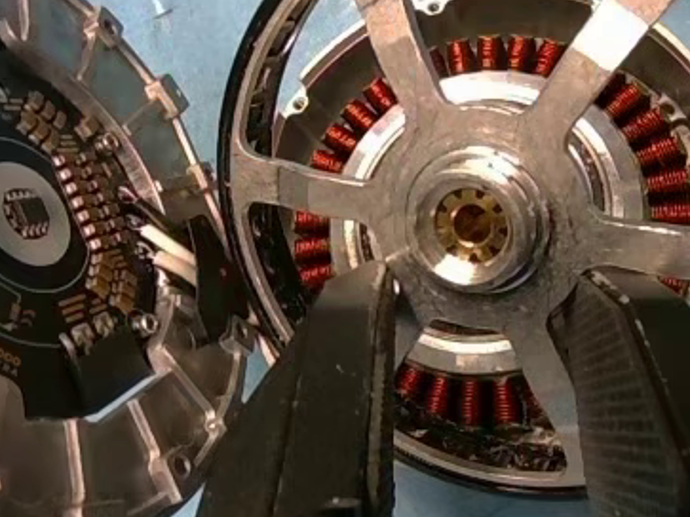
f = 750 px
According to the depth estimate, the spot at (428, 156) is eleven centimetres from the camera.
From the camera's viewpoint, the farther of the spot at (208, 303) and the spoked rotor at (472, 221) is the spot at (208, 303).
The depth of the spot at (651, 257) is eleven centimetres.
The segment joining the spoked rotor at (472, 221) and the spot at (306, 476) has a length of five centimetres.
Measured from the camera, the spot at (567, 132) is ten centimetres away.
